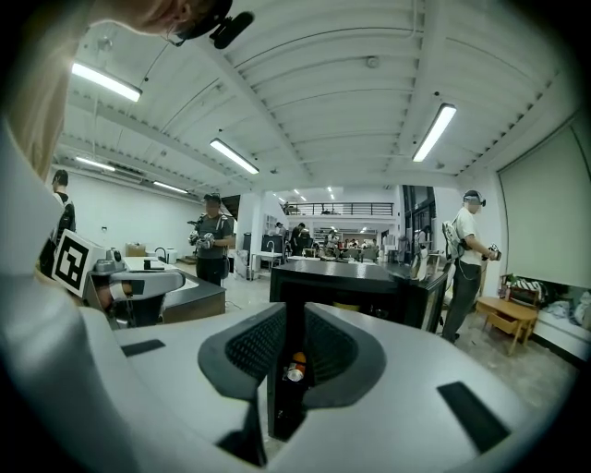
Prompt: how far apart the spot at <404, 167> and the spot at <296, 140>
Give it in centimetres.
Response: 245.1 centimetres

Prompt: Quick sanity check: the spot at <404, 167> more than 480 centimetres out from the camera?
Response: No

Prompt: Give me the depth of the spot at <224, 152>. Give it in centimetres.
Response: 218.5 centimetres

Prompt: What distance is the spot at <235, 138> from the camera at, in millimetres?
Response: 2231 millimetres

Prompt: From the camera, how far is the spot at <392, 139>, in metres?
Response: 1.856 metres

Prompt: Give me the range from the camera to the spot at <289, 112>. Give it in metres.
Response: 1.666 metres

